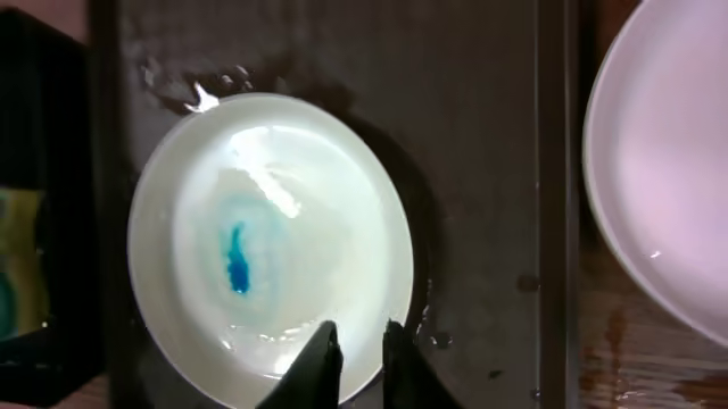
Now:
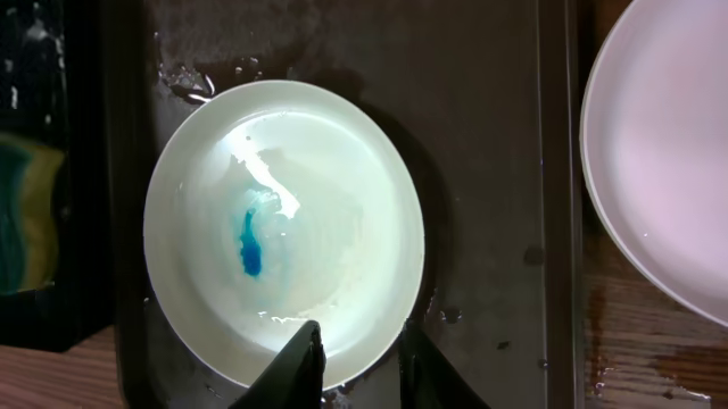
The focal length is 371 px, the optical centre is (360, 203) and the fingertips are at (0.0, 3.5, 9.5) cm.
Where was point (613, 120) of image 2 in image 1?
[619, 132]
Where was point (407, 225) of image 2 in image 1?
[395, 245]
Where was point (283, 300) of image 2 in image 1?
[272, 319]
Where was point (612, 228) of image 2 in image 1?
[617, 246]
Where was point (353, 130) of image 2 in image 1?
[340, 146]
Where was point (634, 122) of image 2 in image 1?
[641, 135]
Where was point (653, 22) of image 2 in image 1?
[661, 31]
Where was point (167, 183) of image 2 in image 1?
[152, 199]
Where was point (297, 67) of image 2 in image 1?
[286, 78]
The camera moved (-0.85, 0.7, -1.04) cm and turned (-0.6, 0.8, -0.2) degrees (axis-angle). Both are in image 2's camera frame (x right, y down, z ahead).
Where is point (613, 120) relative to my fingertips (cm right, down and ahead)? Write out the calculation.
Match in image 1: (619, 132)
Lens distortion: small
Corrected for the turn = (619, 132) rotated by (0.6, -0.8, 0.2) degrees = (612, 130)
Shift in y = 130 − 120 = 10 px
Pixels from centre = 130 − 203 = -73 px
Depth = (focal length × move down − pixels from centre × move ahead) ÷ shift = (371 × 0.7 − (-73) × (-1.04)) ÷ 10 = (259.7 − 75.92) ÷ 10 = 183.78 ÷ 10 = 18.4 cm
Right of the camera ≈ 12.7 cm
Down from the camera ≈ -4.1 cm
Offset = (right, down, depth) − fingertips = (12.7, -4.1, 18.4) − (0.0, 3.5, 9.5) = (12.7, -7.6, 8.9) cm
Between the fingers? no
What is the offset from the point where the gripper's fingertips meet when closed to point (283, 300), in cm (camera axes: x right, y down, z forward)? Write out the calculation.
Match in image 1: (272, 319)
Lens distortion: small
Corrected for the turn = (272, 319) rotated by (0.6, -0.8, 0.2) degrees = (266, 315)
Shift in x = 266 − 283 = -17 px
Pixels from centre = 266 − 360 = -94 px
Depth = (focal length × move right − pixels from centre × move ahead) ÷ shift = (371 × (-0.85) − (-94) × (-1.04)) ÷ (-17) = (-315.35 − 97.76) ÷ (-17) = -413.11 ÷ (-17) = 24.3 cm
Right of the camera = (x − centre x) × depth ÷ focal length = (283 − 360) × 24.3 ÷ 371 = -5.0 cm
Down from the camera = (y − centre y) × depth ÷ focal length = (300 − 203) × 24.3 ÷ 371 = 6.4 cm
Offset = (right, down, depth) − fingertips = (-5.0, 6.4, 24.3) − (0.0, 3.5, 9.5) = (-5.0, 2.9, 14.8) cm
Between the fingers? no
